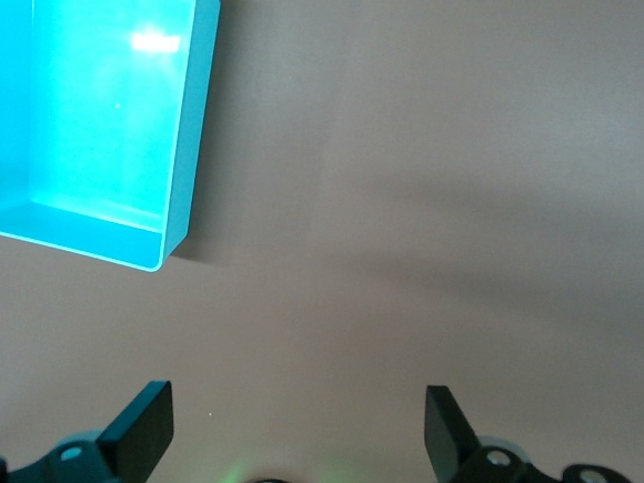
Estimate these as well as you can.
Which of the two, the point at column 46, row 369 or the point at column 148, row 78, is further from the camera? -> The point at column 46, row 369
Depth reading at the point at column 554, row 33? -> 0.482m
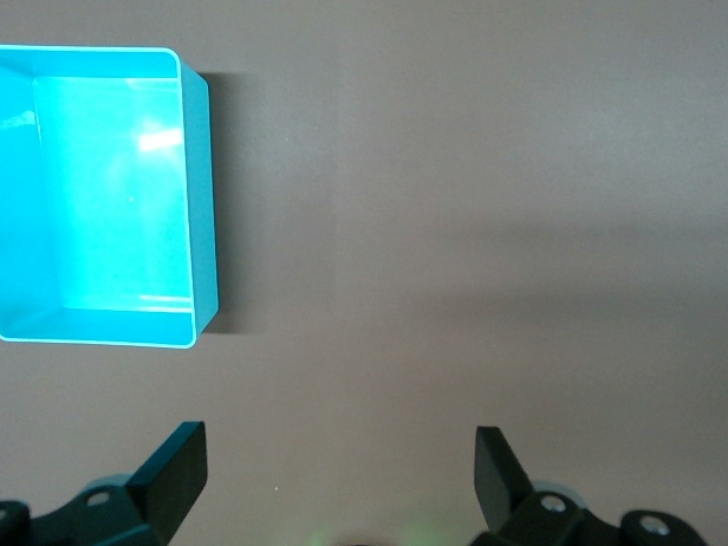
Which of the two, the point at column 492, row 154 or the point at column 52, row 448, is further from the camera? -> The point at column 52, row 448
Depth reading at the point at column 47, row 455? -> 0.682m
